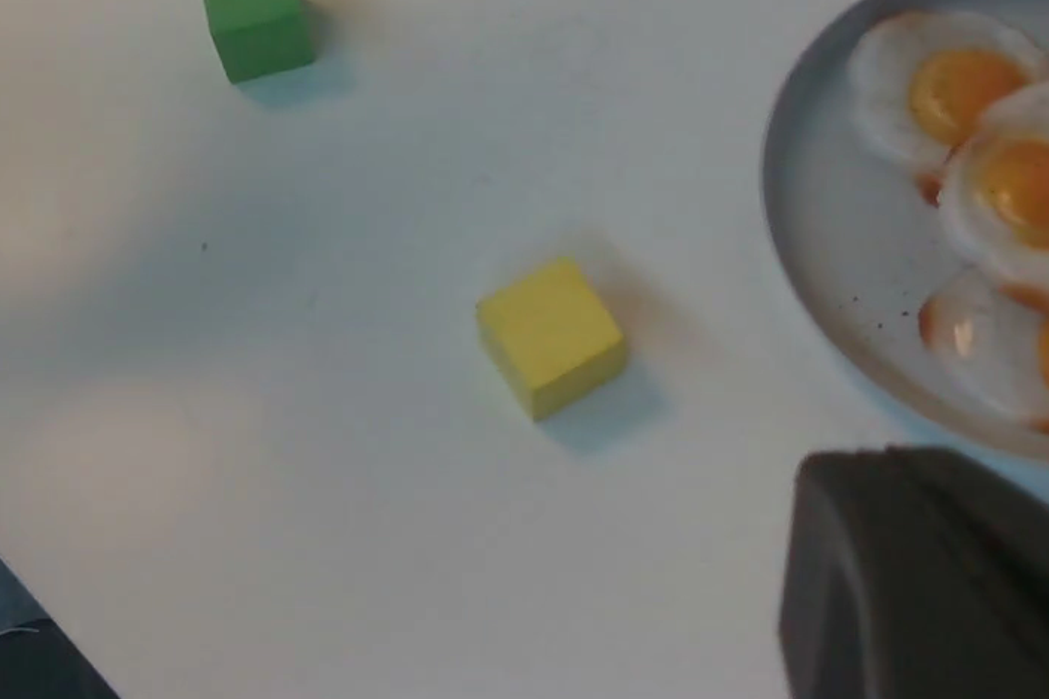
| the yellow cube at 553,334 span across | 3.9 cm |
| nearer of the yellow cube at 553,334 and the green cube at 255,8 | The yellow cube |
